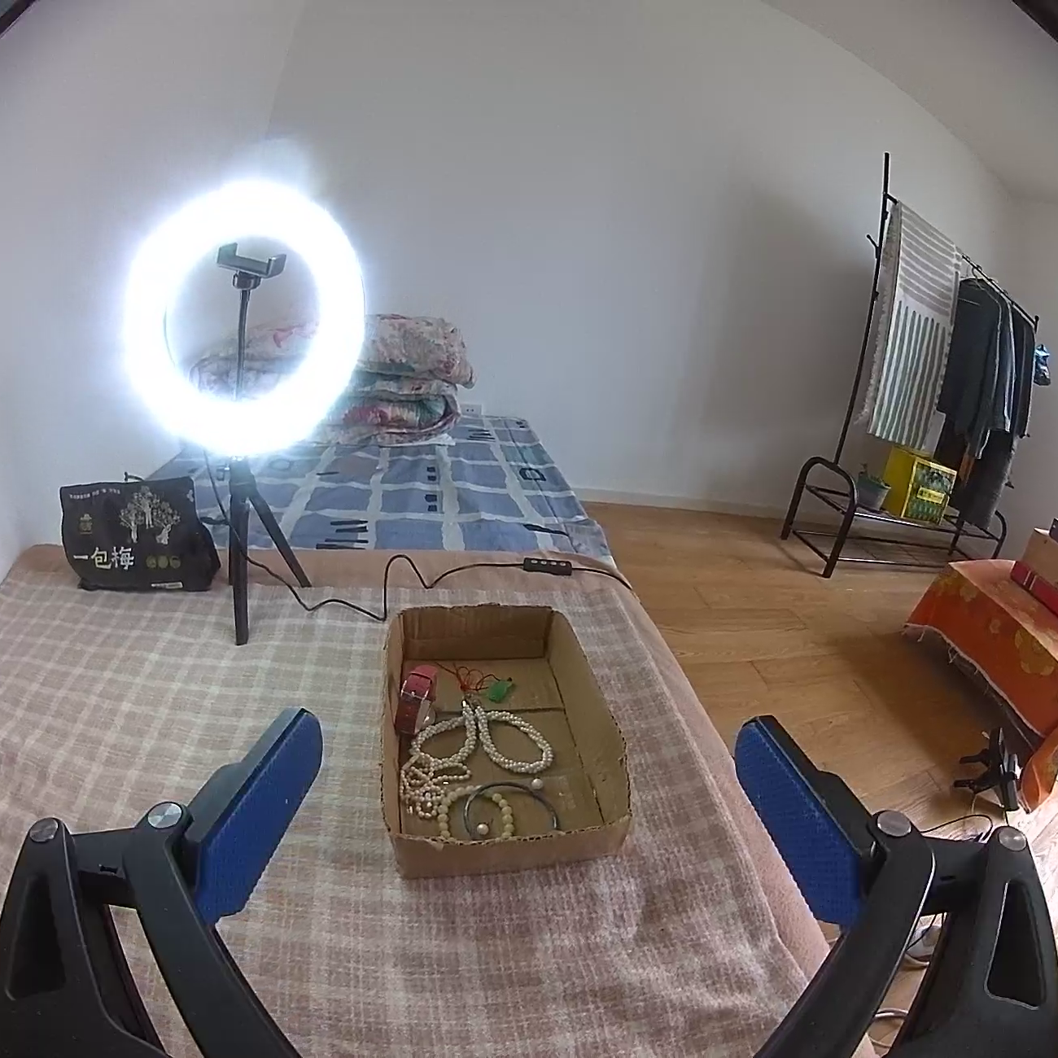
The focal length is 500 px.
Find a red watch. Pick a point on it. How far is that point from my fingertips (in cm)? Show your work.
Where the fingertips would meet: at (528, 703), depth ≈ 12.9 cm
Red watch: at (413, 714), depth ≈ 39.0 cm
Ahead = object depth - fingertip depth = 39.0 - 12.9 = 26.1 cm
Right of the fingertips ≈ -9.1 cm
Down from the fingertips ≈ 8.5 cm
Straight-line distance = sqrt(ahead^2 + right^2 + down^2) = sqrt(26.1^2 + (-9.1)^2 + 8.5^2) = 28.9 cm
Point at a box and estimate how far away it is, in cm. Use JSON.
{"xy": [920, 483], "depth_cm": 159.5}
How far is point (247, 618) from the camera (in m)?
0.528
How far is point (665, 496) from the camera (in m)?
1.994
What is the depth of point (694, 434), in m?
1.872
